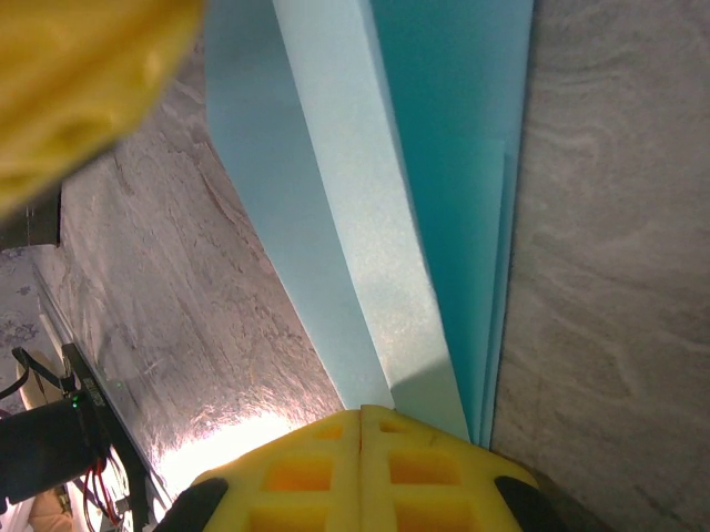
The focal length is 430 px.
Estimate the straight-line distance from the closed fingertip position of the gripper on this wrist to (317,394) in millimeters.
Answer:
22

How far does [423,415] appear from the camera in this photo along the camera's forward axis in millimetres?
83

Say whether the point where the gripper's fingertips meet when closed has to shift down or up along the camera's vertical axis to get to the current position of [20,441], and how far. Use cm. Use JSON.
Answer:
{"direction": "down", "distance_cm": 8.9}

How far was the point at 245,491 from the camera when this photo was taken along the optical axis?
61 millimetres

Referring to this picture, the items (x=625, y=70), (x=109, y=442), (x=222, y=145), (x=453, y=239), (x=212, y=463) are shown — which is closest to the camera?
(x=625, y=70)

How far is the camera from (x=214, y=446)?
174 mm

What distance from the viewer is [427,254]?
0.075m

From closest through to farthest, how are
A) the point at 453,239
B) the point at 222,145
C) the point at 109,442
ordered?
the point at 453,239 → the point at 222,145 → the point at 109,442

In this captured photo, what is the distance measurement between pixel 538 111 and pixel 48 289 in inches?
22.25

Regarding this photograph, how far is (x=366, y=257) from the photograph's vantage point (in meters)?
0.085

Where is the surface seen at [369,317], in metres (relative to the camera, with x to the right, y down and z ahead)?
(0.003, 0.010, 0.088)

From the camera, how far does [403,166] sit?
73 mm

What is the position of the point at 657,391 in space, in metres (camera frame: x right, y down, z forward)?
(0.038, 0.016, 0.054)

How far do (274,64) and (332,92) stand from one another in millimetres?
25

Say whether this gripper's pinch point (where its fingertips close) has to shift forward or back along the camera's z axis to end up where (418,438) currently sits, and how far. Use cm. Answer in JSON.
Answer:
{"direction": "back", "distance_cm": 1.8}

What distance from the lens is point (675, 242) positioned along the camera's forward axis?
1.97 inches

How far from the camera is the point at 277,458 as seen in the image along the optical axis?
0.232 feet

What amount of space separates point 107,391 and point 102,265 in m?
0.116

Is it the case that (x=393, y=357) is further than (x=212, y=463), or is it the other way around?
(x=212, y=463)

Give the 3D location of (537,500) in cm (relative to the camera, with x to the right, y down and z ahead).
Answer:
(2.4, 3.1, 5.7)

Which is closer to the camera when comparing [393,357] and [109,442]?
[393,357]

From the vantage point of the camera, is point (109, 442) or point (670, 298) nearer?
point (670, 298)

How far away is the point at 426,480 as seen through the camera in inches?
2.83

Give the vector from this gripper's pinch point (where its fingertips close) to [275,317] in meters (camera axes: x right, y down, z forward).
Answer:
(-0.024, -0.021, 0.027)

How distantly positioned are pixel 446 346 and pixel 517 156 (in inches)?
1.29

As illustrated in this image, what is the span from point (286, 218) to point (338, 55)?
4.1 cm
